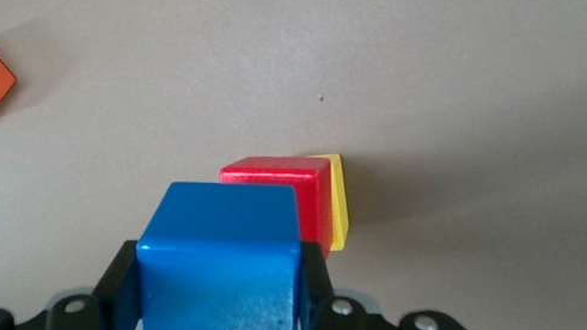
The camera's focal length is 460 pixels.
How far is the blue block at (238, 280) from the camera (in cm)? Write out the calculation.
Actual size ≈ 4.7 cm
Endpoints: (140, 278), (297, 282)
Size in pixels = sqrt((297 - 140)^2 + (282 - 278)^2) = 157 px
Depth = focal length * actual size / size in pixels = 460 * 4.7 / 157 = 13.8 cm
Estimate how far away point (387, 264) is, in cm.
29.7
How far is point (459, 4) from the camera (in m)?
0.286
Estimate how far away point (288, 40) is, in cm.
31.4
